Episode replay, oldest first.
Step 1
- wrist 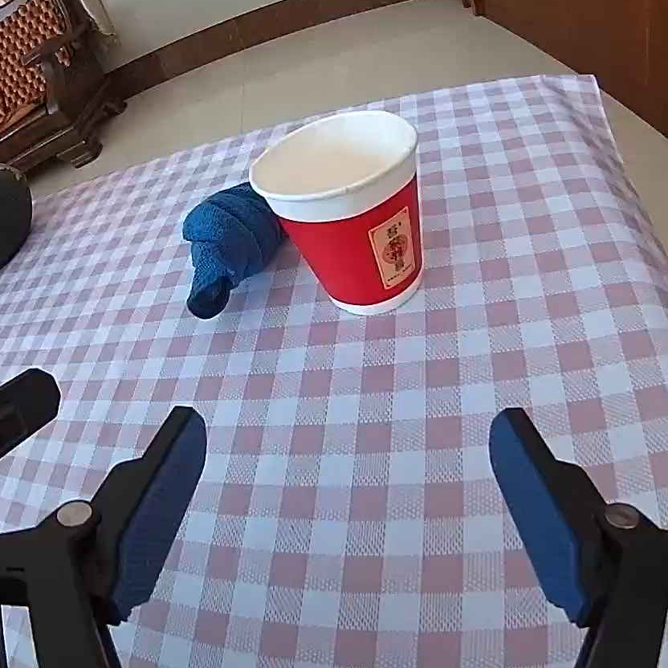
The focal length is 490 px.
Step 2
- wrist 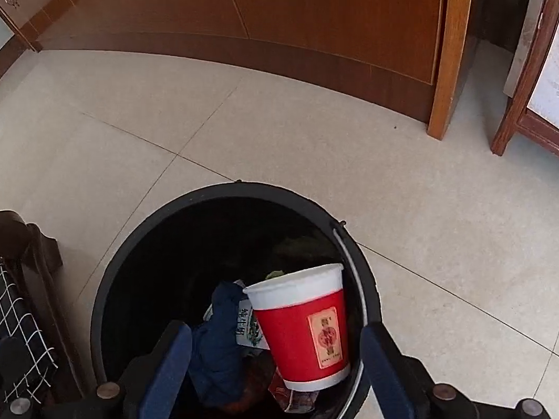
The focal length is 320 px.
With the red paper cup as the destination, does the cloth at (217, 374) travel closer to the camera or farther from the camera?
closer
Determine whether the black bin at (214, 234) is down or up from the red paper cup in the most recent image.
up
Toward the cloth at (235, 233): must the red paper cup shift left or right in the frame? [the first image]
left
